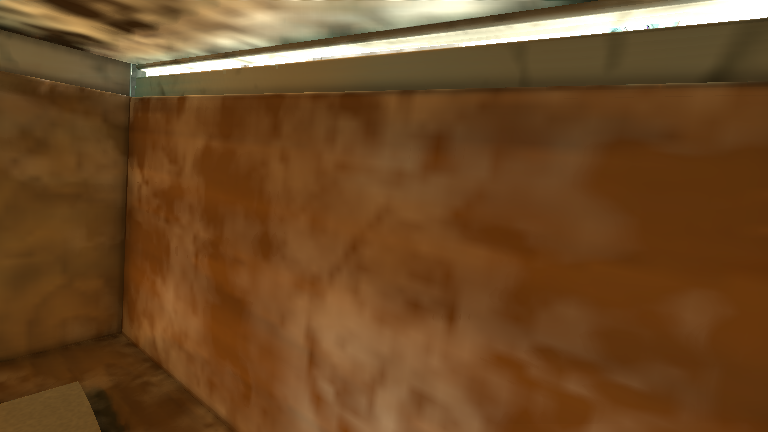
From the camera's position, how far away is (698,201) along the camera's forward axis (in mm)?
102

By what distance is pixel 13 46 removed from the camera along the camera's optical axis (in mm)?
265

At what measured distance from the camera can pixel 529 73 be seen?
13.4 centimetres

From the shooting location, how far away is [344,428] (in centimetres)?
18.2

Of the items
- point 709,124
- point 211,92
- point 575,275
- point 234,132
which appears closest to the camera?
point 709,124

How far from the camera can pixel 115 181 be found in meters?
0.316

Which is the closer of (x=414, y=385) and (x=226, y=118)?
(x=414, y=385)

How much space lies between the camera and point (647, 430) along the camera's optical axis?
0.111 metres

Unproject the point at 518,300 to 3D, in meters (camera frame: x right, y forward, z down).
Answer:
(0.047, 0.132, 0.029)

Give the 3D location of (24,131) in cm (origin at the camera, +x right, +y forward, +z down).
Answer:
(-25.3, 26.7, -6.0)

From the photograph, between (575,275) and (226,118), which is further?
(226,118)

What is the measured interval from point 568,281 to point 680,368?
0.117 feet

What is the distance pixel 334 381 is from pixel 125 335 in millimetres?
254

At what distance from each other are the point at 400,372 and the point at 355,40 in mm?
153

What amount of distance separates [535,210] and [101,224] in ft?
1.116

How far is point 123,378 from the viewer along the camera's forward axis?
276mm

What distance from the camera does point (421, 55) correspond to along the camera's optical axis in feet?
0.522

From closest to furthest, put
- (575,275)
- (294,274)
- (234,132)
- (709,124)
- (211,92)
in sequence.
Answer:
1. (709,124)
2. (575,275)
3. (294,274)
4. (234,132)
5. (211,92)

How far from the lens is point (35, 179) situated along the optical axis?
0.904 feet

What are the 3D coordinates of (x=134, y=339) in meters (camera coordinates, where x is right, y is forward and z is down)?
(-0.214, 0.325, 0.106)

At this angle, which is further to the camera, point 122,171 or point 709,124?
point 122,171

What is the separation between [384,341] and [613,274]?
9.4 cm

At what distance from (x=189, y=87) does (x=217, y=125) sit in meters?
0.059
